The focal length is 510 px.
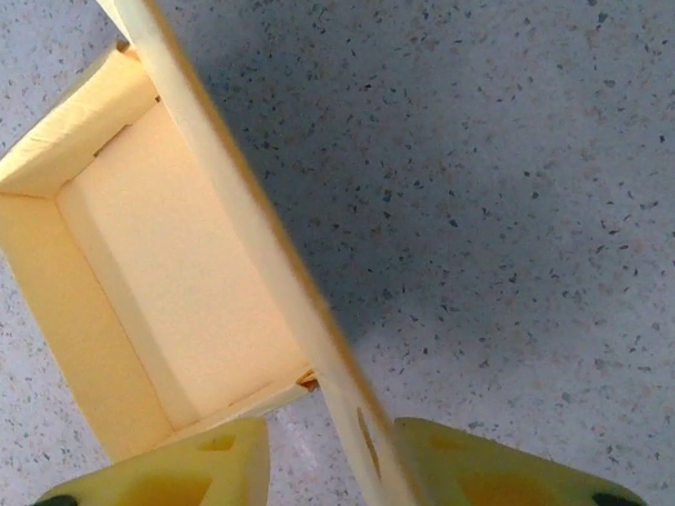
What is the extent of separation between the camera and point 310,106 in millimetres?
213

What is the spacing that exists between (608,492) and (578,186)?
141 mm

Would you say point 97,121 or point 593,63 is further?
point 97,121

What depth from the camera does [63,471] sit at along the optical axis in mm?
278

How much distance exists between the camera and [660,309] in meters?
0.18

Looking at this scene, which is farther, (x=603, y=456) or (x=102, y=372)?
(x=102, y=372)

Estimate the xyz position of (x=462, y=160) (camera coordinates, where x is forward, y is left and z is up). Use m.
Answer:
(0.196, -0.048, 0.036)

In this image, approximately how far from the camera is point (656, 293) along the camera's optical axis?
0.18 metres

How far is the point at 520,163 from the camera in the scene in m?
0.19

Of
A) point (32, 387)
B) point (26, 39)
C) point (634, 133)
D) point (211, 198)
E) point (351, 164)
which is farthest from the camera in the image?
point (32, 387)

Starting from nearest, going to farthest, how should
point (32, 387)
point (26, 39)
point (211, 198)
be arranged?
point (211, 198) < point (26, 39) < point (32, 387)

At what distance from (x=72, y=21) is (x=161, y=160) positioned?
8.9 cm

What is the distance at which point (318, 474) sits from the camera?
0.23 metres

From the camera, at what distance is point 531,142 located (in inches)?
7.39

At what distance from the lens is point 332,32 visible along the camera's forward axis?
8.17 inches

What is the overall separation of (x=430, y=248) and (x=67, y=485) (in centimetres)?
15.9

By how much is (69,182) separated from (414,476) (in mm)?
247

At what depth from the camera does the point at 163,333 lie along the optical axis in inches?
9.63

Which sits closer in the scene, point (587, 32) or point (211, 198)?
point (587, 32)

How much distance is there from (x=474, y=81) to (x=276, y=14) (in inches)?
3.50

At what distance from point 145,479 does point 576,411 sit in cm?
17.0

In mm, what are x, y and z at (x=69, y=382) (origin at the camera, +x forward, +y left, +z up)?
(218, 119, -57)

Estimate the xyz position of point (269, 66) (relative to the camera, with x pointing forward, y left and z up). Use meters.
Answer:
(0.217, 0.030, 0.081)
